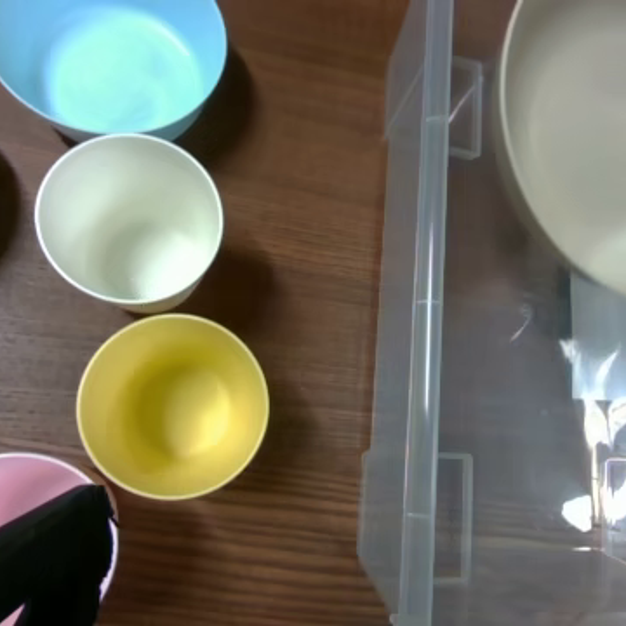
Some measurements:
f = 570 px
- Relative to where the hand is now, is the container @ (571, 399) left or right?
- right
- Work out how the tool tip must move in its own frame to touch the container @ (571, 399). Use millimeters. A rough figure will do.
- right 126 mm, down 149 mm, forward 251 mm
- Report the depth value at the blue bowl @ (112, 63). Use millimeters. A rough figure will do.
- about 335 mm
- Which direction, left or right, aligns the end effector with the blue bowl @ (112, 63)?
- left
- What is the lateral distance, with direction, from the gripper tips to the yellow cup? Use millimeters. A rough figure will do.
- left 117 mm
